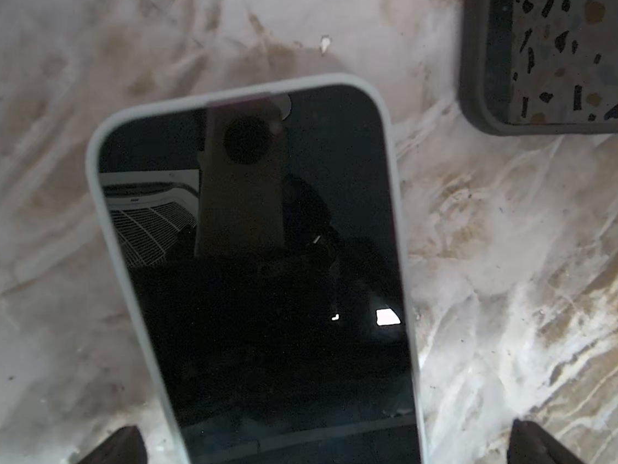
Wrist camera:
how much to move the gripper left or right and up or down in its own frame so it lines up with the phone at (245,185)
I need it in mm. 20 millimetres to the left, then 57 millimetres up
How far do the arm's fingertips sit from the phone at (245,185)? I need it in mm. about 66 millimetres
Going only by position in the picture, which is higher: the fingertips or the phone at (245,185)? the phone at (245,185)
